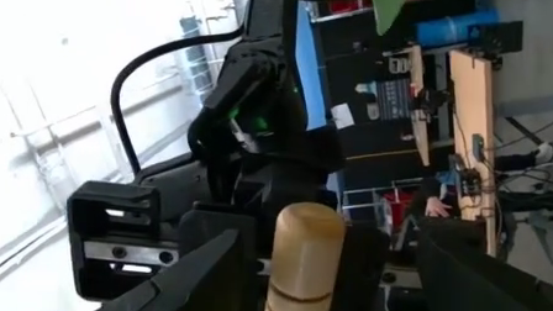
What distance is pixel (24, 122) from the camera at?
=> 2.4 meters
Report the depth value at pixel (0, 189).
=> 2.3 meters
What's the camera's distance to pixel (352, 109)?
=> 4.8 meters
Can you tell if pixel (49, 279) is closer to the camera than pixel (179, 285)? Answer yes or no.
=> no
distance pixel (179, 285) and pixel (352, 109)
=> 4.8 meters
